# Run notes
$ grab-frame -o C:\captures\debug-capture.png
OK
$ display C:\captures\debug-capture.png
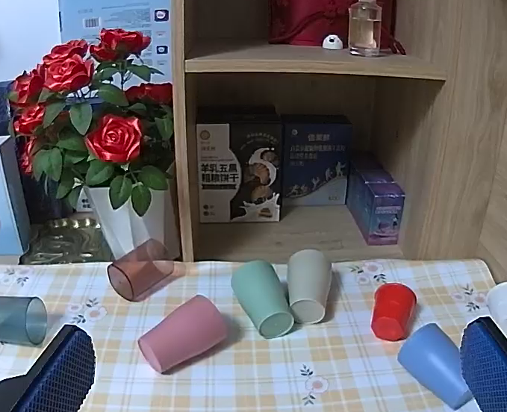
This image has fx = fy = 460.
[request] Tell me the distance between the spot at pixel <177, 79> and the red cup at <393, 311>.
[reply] The vector from the spot at pixel <177, 79> to the red cup at <393, 311> has a length of 17.9 in.
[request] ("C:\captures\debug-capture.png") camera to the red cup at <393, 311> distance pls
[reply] Looking through the camera, the red cup at <393, 311> is about 24.5 in away.
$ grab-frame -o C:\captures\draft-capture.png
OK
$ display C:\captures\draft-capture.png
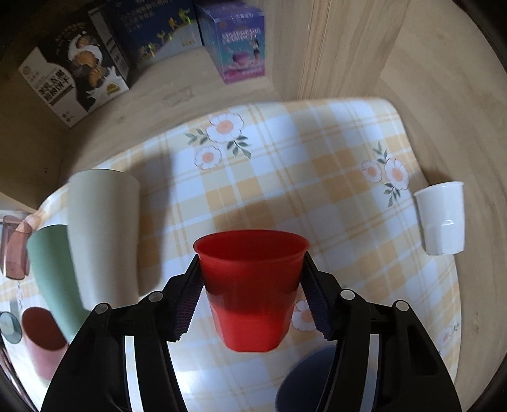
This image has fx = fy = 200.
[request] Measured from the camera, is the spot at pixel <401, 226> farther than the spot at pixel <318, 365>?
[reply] Yes.
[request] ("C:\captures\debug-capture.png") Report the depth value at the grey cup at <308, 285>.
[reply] The z-distance from the camera to the grey cup at <308, 285> is 26.1 in.
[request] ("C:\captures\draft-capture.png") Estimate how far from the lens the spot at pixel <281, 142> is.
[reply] The spot at pixel <281, 142> is at a depth of 7.3 in.
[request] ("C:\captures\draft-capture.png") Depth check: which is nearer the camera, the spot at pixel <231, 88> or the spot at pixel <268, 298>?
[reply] Of the spot at pixel <231, 88> and the spot at pixel <268, 298>, the camera is closer to the spot at pixel <268, 298>.
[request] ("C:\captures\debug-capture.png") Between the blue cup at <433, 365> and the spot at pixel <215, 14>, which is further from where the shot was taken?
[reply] Out of the spot at pixel <215, 14> and the blue cup at <433, 365>, the one further from the camera is the spot at pixel <215, 14>.
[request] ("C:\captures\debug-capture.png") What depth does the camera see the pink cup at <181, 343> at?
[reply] The distance between the lens and the pink cup at <181, 343> is 22.3 in.
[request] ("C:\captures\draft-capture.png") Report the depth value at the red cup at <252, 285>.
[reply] The distance between the lens and the red cup at <252, 285> is 3.0 in.
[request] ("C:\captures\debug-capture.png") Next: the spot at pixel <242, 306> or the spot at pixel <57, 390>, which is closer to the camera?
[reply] Of the spot at pixel <242, 306> and the spot at pixel <57, 390>, the lower depth value goes to the spot at pixel <57, 390>.
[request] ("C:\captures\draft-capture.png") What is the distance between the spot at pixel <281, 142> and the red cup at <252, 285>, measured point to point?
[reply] The spot at pixel <281, 142> and the red cup at <252, 285> sit about 5.8 in from each other.
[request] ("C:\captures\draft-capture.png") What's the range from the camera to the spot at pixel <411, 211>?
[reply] Along the camera's viewing axis, the spot at pixel <411, 211> is 6.4 in out.
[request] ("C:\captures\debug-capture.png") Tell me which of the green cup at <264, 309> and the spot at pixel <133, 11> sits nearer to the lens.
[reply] Looking at the green cup at <264, 309> and the spot at pixel <133, 11>, the camera sits closer to the green cup at <264, 309>.
